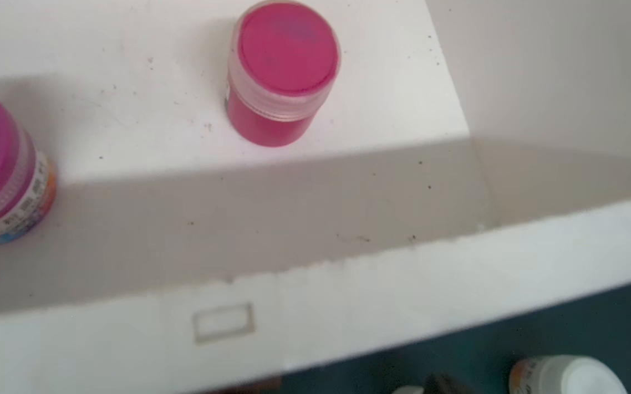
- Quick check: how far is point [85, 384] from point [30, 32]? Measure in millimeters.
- Straight line: 161 mm.
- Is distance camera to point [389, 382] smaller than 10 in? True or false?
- true
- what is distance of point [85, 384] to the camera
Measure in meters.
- 0.077 m.
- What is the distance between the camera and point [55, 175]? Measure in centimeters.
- Around 14.5 cm.
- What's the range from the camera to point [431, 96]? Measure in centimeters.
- About 20.9 cm.
